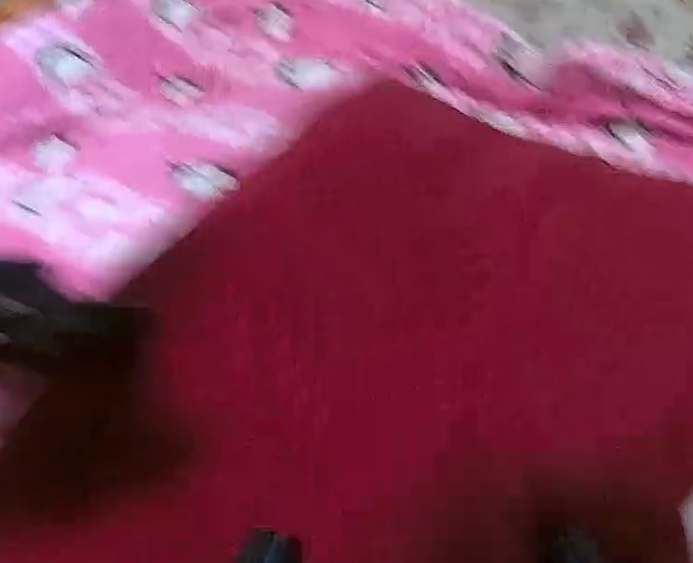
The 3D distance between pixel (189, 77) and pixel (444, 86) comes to 24.1 centimeters.
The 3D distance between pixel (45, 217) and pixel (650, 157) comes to 41.6 centimeters.
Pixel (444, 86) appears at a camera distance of 49.2 centimeters.
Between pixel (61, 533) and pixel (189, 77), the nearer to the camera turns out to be pixel (61, 533).
